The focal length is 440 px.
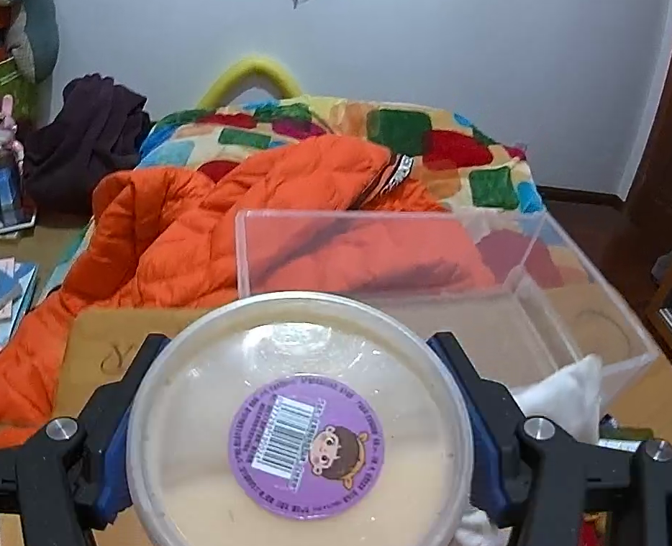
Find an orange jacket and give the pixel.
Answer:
[224, 222]

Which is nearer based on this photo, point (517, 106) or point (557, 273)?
point (557, 273)

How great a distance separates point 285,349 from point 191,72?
1799mm

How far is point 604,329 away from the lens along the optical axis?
0.28 meters

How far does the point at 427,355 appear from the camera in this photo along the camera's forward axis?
0.287 ft

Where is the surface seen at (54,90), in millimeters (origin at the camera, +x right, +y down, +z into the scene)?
(-1199, -757, 1485)

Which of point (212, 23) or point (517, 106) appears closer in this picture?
point (212, 23)

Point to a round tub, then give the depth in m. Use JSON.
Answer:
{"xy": [298, 480], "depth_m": 0.074}

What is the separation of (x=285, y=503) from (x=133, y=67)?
1.87m

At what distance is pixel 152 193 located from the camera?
442mm

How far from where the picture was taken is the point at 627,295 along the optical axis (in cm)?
161.4

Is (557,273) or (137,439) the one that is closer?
(137,439)

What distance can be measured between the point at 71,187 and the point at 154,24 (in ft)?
3.37

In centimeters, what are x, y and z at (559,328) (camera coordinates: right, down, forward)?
(18.0, 4.8, 32.3)

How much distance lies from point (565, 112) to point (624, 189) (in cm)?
71.6

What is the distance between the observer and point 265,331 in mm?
86

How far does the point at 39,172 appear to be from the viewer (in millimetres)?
784

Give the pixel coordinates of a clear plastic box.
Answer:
(418,265)

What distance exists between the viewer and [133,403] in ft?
0.25

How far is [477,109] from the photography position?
1.88 metres
